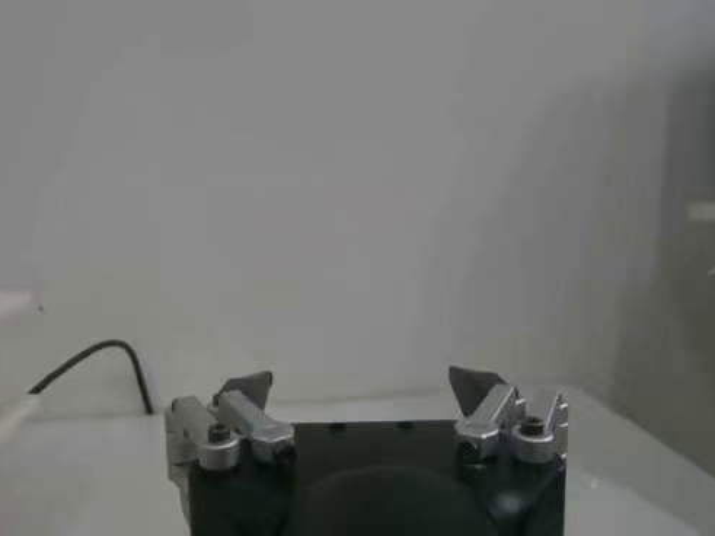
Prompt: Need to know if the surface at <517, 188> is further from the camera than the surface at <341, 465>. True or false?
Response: True.

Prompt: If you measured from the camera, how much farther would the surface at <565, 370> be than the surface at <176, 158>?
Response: 83 mm.

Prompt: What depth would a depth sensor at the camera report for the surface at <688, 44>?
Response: 573 mm.

